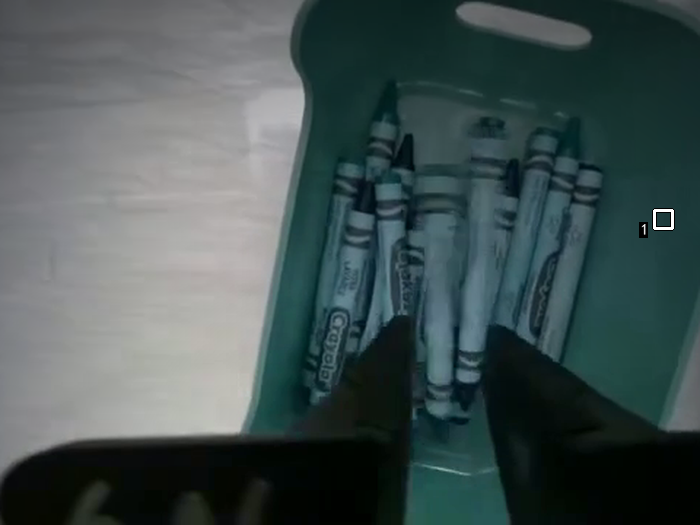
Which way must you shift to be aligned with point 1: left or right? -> Right.
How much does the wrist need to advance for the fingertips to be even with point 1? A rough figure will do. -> ~3 cm.
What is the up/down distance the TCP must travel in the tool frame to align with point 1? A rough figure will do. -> 2 cm up.
